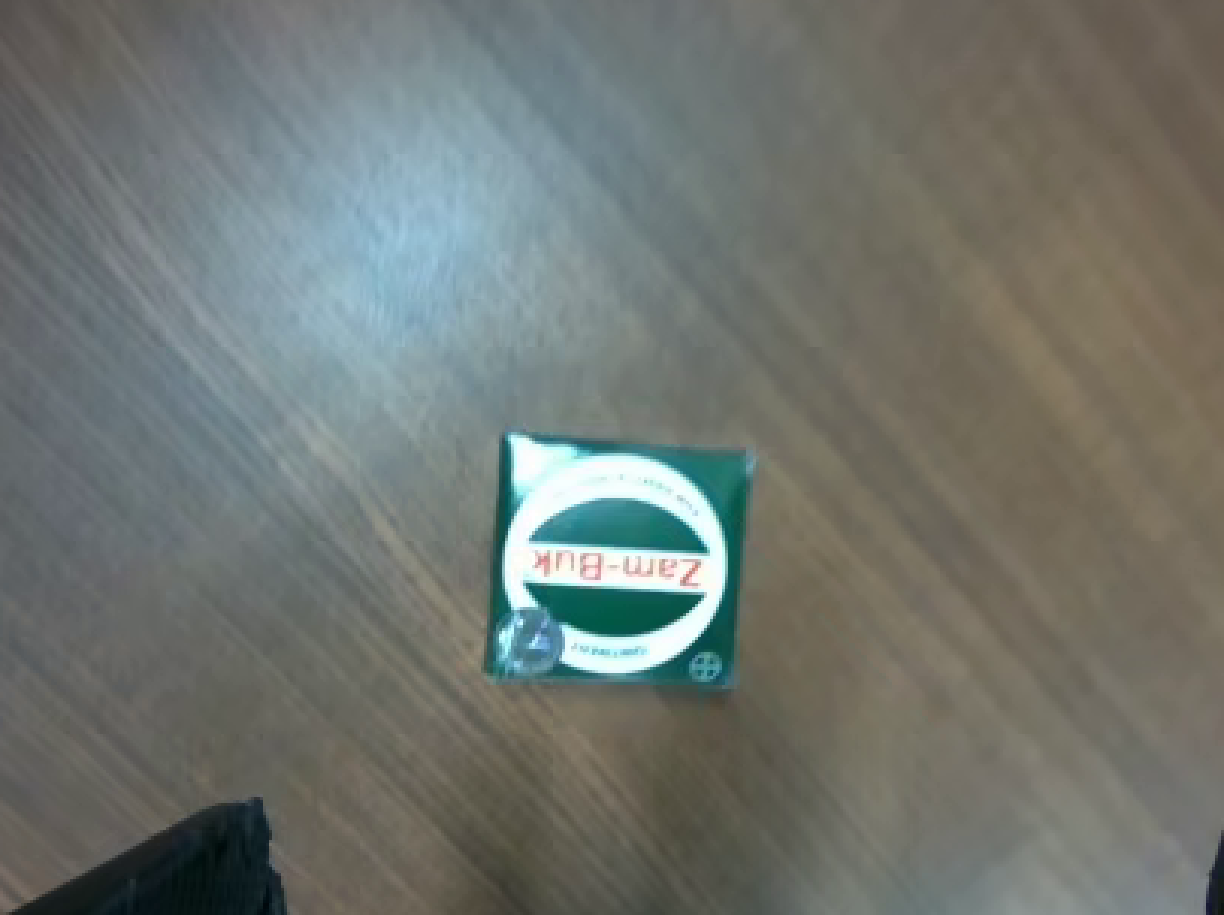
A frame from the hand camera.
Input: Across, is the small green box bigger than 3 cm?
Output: Yes.
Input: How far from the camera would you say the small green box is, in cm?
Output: ~25.1 cm.
